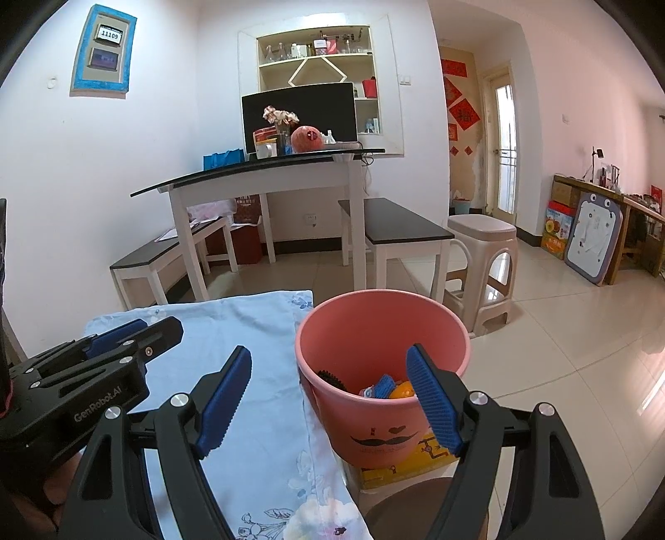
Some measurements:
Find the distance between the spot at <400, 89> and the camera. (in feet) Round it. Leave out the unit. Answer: 5
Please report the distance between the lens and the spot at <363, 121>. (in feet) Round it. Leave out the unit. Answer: 5
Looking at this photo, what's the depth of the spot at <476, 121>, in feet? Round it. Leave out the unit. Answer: 8
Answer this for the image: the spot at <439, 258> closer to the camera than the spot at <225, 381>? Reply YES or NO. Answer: NO
